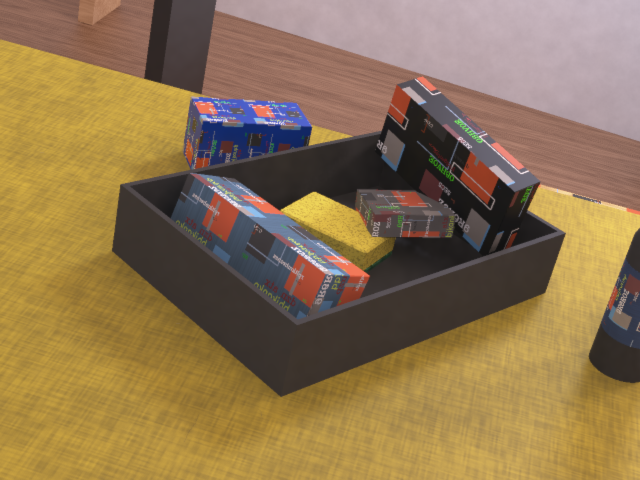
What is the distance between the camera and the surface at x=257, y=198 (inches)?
It's roughly 44.4 inches from the lens.
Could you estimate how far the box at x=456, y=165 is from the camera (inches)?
The depth is 46.9 inches.
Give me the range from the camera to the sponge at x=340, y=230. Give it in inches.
That's 46.9 inches.
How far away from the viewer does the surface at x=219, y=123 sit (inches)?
Somewhere near 50.3 inches.
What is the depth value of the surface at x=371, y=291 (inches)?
I'd estimate 45.6 inches.
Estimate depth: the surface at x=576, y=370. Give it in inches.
It's 43.8 inches away.
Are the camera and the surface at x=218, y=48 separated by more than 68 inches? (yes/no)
yes
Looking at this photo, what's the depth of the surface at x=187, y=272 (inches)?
It's about 41.2 inches away.
